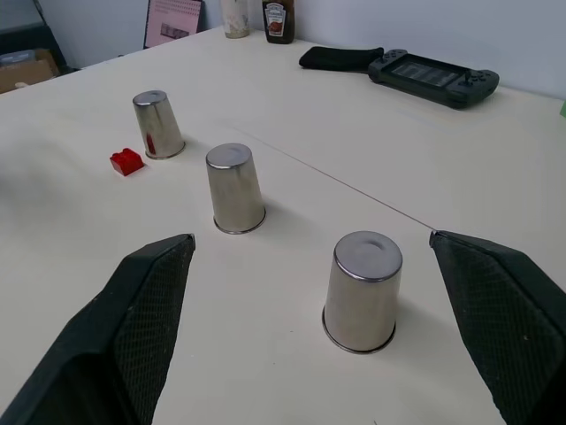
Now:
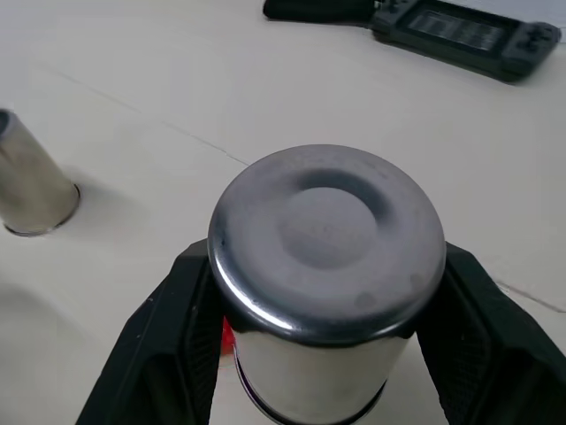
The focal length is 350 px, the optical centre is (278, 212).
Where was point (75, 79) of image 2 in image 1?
[169, 98]
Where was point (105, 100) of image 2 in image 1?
[183, 109]
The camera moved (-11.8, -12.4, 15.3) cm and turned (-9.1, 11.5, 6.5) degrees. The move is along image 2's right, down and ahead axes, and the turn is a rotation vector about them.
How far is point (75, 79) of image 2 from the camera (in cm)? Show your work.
In image 1: (169, 98)
Lens distortion: small
With the camera's turn undone = (169, 98) rotated by (9.1, -11.5, -6.5) degrees = (56, 38)
Shift in y = 38 - 79 = -41 px
Pixels from centre = 38 - 212 = -174 px
Depth = (focal length · move down - pixels from centre · move ahead) / shift = (350 · (-12.4) - (-174) · 15.3) / (-41) = (-4340 - (-2662.2)) / (-41) = -1677.8 / (-41) = 40.9 cm
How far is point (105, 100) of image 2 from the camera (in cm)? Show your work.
In image 1: (183, 109)
Lens distortion: small
With the camera's turn undone = (183, 109) rotated by (9.1, -11.5, -6.5) degrees = (76, 51)
Shift in y = 51 - 100 = -49 px
Pixels from centre = 51 - 212 = -161 px
Depth = (focal length · move down - pixels from centre · move ahead) / shift = (350 · (-12.4) - (-161) · 15.3) / (-49) = (-4340 - (-2463.3)) / (-49) = -1876.7 / (-49) = 38.3 cm
